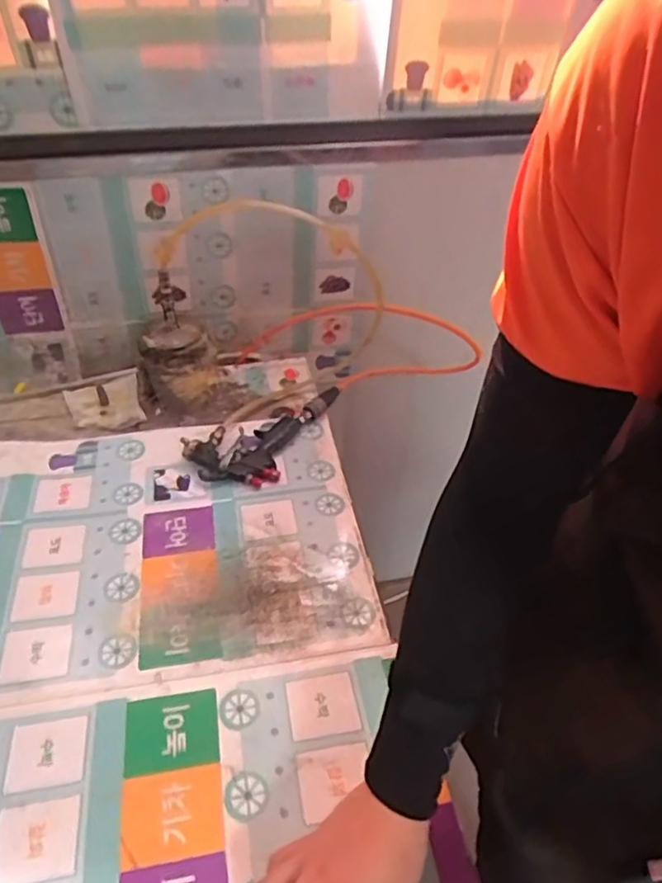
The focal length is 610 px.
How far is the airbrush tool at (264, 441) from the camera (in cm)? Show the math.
Opposite edges: (182, 449), (339, 394)
Physical span across the line of sight: about 22.4 cm
Span in pixels = sqrt((339 - 182)^2 + (449 - 394)^2) = 166 px
Depth = focal length * physical span / span in pixels = 610 * 22.4 / 166 = 82.3 cm
